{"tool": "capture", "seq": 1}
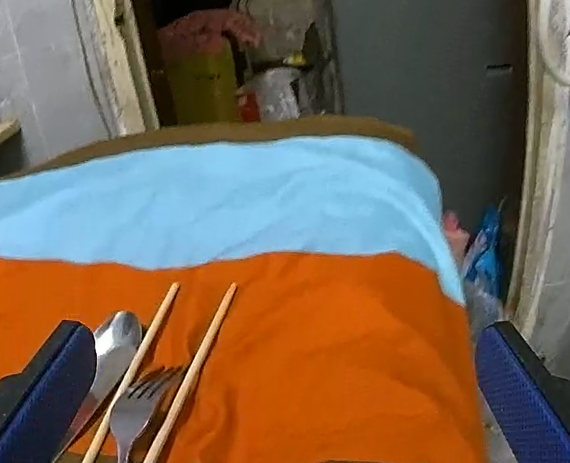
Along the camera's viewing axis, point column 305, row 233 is 33 cm out.
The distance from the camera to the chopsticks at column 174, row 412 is 22 cm.
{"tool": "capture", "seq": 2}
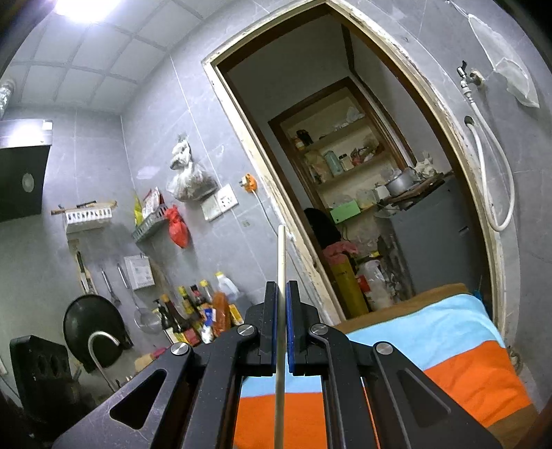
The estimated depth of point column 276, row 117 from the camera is 198 cm.
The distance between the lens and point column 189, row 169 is 79 cm.
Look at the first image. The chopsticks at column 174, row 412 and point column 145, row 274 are 13 cm apart.
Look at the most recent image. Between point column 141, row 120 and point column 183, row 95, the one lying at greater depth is point column 141, row 120.
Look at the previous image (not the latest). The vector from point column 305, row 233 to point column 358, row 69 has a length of 81 cm.
